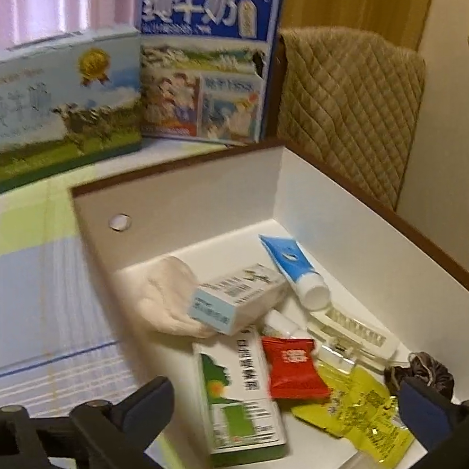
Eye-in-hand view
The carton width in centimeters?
I'd say 4.7 centimetres.
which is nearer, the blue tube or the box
The box is nearer.
